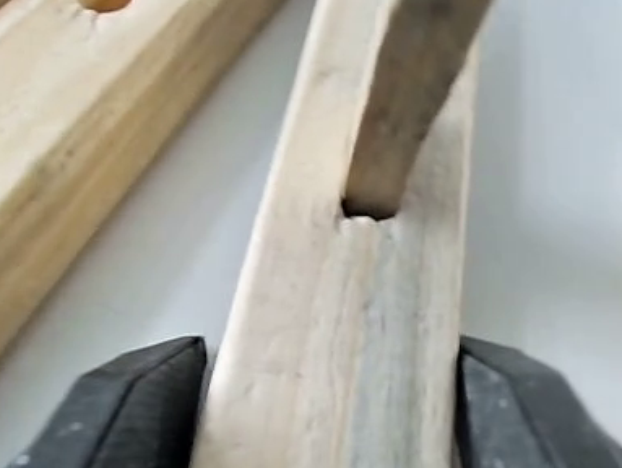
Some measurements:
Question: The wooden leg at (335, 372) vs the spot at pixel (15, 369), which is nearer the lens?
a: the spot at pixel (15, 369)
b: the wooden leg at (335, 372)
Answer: b

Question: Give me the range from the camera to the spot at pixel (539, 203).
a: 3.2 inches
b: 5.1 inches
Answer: b

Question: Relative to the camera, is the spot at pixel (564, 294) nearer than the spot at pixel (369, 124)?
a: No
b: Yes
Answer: a

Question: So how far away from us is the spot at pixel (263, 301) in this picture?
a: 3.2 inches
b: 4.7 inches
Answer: a

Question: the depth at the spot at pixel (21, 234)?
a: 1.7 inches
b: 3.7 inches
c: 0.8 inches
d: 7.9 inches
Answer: b

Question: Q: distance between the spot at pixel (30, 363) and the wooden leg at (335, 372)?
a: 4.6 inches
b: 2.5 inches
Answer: b

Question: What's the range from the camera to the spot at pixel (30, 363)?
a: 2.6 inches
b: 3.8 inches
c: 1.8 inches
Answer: b

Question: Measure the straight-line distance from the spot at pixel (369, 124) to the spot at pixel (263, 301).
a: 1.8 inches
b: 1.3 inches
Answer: b

